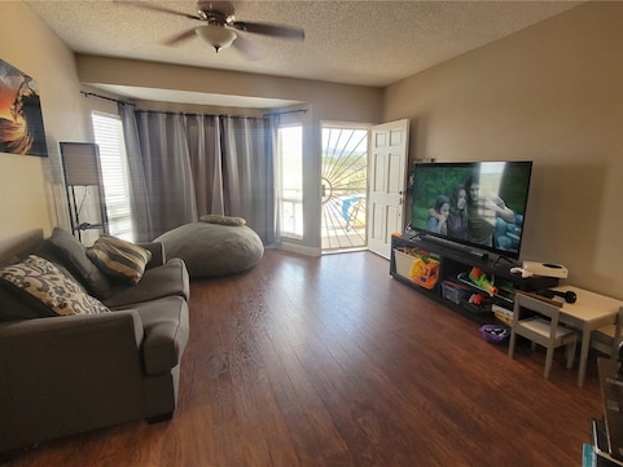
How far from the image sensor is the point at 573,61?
235 centimetres

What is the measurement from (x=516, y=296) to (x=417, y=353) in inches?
30.3

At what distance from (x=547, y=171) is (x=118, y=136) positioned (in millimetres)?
4755

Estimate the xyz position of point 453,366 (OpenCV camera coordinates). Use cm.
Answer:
(94, 88, 213)

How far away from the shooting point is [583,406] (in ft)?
5.79

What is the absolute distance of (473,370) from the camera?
2089mm

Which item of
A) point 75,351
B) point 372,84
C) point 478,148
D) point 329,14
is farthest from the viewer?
point 372,84

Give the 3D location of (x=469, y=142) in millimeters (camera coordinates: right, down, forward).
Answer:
(1619, -929, 3291)

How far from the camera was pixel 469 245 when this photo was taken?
9.53 ft

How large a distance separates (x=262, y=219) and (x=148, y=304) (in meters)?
3.08

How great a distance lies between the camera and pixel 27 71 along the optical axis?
243cm

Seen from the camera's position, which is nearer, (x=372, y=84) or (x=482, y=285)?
(x=482, y=285)

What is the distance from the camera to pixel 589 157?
229 cm

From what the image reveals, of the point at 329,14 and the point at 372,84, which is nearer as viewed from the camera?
the point at 329,14

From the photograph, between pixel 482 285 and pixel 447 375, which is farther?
pixel 482 285

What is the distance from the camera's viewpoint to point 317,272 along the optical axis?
4077mm

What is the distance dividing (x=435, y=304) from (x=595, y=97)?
79.4 inches

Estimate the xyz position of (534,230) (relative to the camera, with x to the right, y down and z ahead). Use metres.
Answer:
(1.89, -0.02, 2.71)

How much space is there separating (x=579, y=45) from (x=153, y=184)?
468 centimetres

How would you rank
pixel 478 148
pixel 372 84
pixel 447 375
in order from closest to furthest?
pixel 447 375 → pixel 478 148 → pixel 372 84

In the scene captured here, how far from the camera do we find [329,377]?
2.03m

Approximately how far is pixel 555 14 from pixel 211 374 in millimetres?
3582

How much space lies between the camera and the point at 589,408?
69.0 inches
